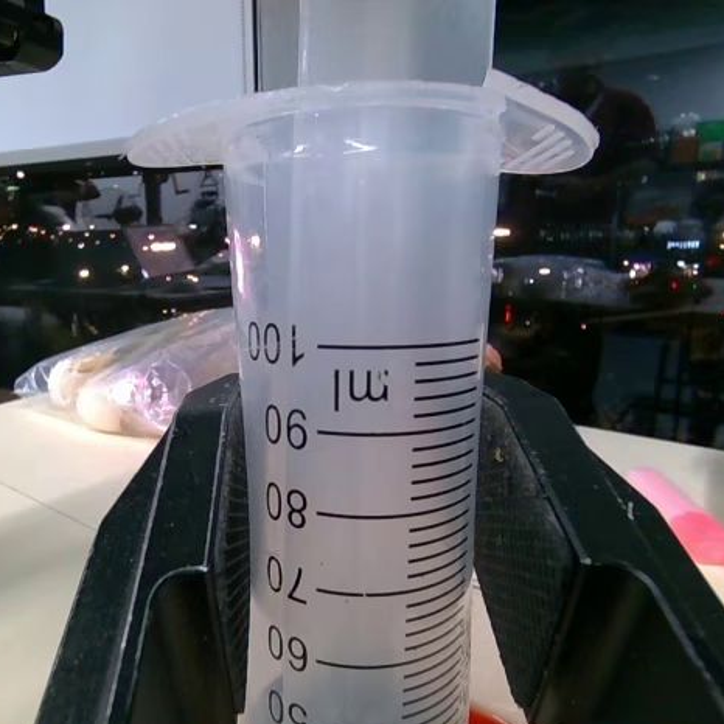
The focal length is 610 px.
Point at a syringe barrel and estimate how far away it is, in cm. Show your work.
Position in the image: (355, 39)
Edges: (300, 42), (491, 42)
Apparent span = 491 - 300 = 191 px
Actual span ≈ 2.2 cm
Depth = focal length * actual span / apparent span = 610 * 2.2 / 191 = 7.0 cm
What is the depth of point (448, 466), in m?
0.074
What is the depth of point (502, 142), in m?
0.074
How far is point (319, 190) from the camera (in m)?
0.068
